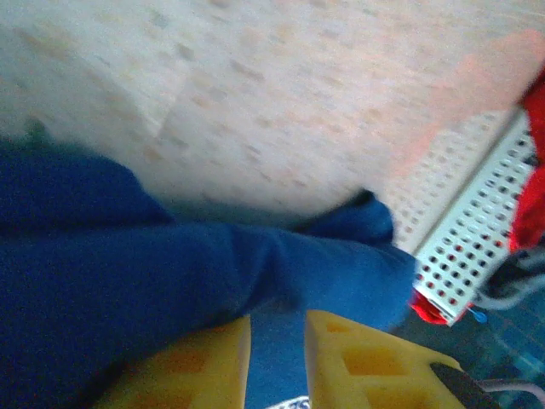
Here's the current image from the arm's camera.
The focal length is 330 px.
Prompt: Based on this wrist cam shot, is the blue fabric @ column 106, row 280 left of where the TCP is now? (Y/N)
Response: Y.

